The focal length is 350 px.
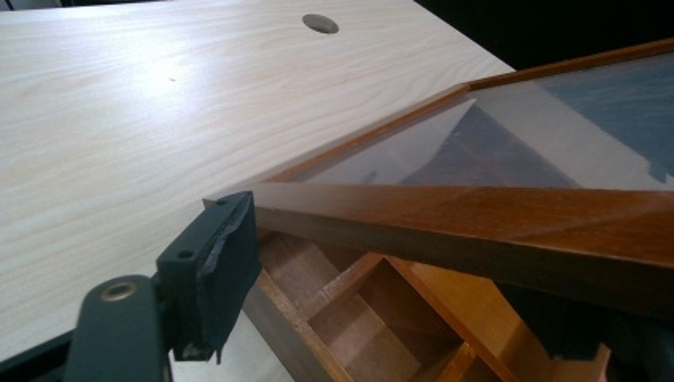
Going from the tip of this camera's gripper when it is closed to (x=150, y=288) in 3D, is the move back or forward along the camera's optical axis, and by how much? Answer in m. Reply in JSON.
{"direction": "back", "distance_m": 0.050}

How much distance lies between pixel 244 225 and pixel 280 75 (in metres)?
0.299

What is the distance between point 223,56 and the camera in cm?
34.8

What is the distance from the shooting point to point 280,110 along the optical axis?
321 millimetres

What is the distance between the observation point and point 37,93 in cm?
25.6

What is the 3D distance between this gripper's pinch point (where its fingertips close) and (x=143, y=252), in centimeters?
15.8

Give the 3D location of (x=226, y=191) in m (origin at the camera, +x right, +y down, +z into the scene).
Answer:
(-0.079, 0.000, 0.246)

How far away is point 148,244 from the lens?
0.687ft

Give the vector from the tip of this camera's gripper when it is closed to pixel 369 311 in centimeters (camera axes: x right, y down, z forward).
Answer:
(1.1, 6.7, 10.1)

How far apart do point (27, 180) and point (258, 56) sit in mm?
232

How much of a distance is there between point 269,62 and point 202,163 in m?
0.158

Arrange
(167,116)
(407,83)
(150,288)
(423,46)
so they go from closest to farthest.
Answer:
(150,288) → (167,116) → (407,83) → (423,46)

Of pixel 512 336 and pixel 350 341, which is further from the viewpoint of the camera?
pixel 512 336

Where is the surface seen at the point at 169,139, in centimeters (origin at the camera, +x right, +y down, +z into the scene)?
(-12.9, -4.0, 26.4)

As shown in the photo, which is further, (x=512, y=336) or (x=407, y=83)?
(x=407, y=83)

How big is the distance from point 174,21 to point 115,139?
182 mm

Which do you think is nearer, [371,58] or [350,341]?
[350,341]

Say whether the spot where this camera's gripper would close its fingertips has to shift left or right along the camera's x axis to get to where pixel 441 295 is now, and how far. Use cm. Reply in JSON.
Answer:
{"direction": "right", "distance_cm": 6.2}

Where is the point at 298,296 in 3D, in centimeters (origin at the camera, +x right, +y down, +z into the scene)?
(-2.4, 6.4, 21.1)

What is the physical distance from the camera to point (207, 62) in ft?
1.100

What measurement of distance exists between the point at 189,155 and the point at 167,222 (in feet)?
0.198

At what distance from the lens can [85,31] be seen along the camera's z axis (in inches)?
12.38

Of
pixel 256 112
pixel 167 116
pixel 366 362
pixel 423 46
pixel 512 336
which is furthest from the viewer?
pixel 423 46

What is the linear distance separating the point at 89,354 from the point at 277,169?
225 millimetres

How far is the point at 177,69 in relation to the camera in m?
0.317

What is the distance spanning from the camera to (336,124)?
0.330m

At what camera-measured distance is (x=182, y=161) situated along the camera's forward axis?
10.01 inches
